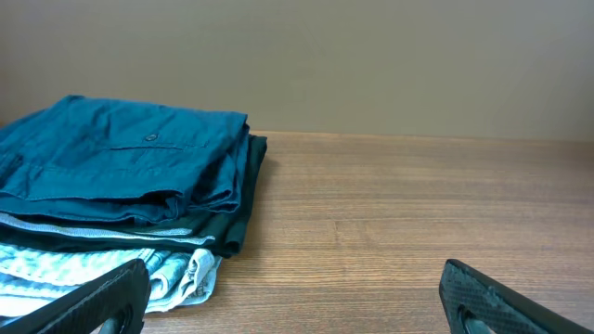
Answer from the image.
Quick one: depth of point 36,81?
(A) 0.326 m (B) 0.552 m
(B) 0.552 m
is point 333,57 closer than 0.2 m to the camera
(A) No (B) Yes
(A) No
From where the camera sits, does point 555,156 lie nearer than point 155,319?
(A) No (B) Yes
(A) No
